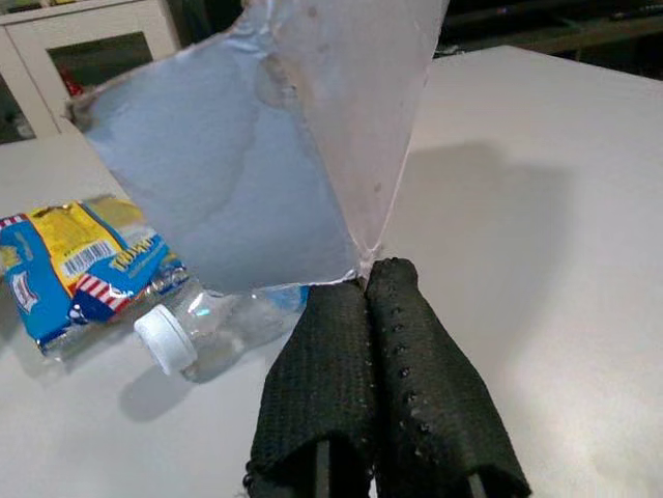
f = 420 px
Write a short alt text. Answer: A black gripper holds a bent piece of card over a table with a bottle and a snack packet.
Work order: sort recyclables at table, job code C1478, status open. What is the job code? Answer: The job code is C1478.
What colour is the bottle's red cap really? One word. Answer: White
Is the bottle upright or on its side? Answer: On its side
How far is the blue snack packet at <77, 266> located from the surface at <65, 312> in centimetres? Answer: 3.1
